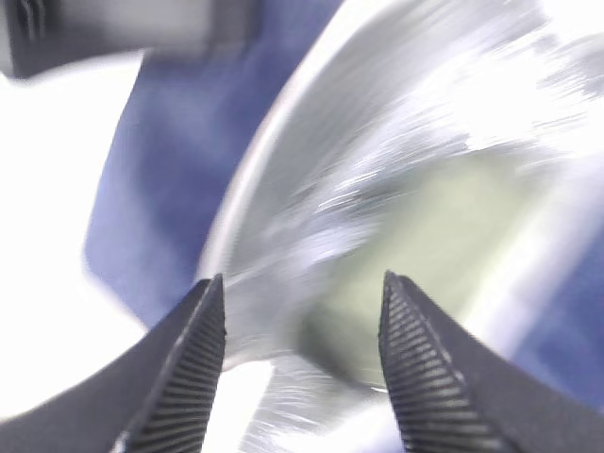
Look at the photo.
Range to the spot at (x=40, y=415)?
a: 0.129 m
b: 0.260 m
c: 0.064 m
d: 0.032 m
c
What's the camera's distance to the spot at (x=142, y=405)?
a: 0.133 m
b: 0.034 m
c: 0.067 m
c
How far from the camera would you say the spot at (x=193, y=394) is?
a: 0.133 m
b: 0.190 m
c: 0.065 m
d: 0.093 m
d
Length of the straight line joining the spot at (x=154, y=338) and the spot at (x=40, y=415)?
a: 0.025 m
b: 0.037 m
a
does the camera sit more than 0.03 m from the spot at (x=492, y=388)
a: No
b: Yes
b
